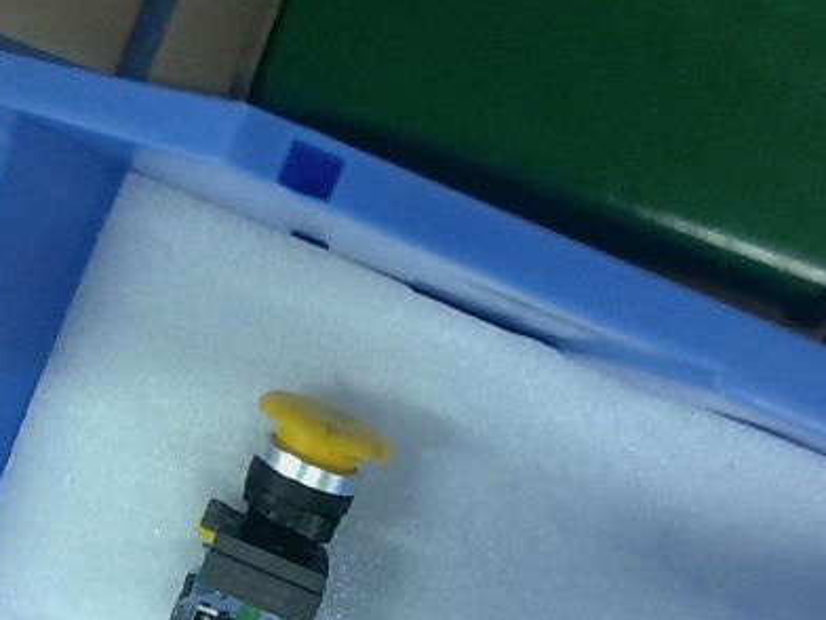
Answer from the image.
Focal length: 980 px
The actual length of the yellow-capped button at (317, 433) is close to 3.5 cm.
